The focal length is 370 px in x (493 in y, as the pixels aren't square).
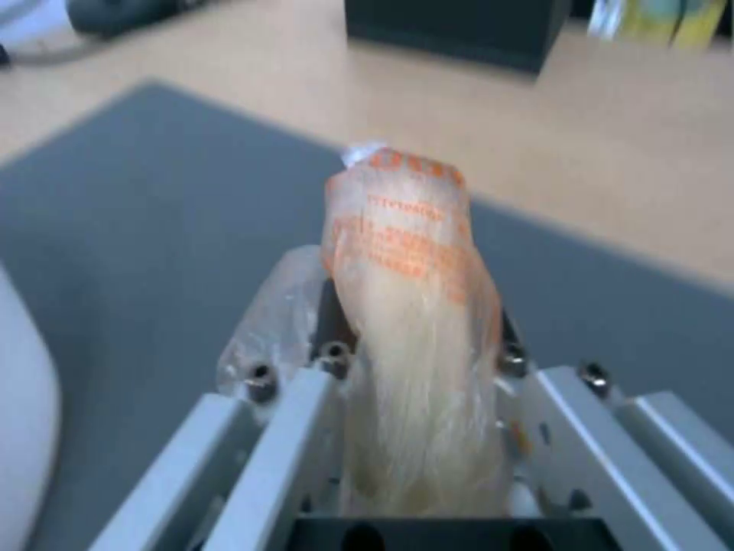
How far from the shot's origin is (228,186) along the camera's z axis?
24.3 centimetres

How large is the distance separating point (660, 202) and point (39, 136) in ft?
1.483

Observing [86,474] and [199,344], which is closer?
[86,474]

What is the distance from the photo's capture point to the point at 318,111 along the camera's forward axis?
29.9 centimetres

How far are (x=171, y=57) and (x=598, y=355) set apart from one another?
43.2cm

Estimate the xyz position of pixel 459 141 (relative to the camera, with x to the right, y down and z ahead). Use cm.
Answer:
(6.4, -7.0, 25.9)

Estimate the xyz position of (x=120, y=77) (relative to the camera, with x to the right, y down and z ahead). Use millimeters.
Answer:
(-245, -148, 366)

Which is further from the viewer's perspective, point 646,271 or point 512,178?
point 512,178

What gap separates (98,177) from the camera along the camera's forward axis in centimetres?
26.1

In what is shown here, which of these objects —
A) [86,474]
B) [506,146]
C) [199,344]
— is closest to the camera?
[86,474]

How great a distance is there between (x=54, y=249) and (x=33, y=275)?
1.7cm

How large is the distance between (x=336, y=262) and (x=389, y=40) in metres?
0.308

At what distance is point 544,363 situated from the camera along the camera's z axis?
154 mm

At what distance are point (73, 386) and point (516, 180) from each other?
0.246 m

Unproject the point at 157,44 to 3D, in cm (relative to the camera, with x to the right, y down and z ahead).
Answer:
(-23.7, -19.6, 41.6)

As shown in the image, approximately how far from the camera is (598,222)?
203 mm

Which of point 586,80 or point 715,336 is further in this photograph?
point 586,80

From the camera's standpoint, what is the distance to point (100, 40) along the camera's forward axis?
44.2 centimetres

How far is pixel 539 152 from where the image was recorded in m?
0.246

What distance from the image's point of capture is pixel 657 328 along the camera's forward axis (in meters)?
0.160

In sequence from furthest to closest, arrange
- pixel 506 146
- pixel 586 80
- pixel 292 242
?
pixel 586 80 → pixel 506 146 → pixel 292 242

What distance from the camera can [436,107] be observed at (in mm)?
290

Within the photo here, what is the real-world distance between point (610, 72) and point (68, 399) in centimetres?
39.9
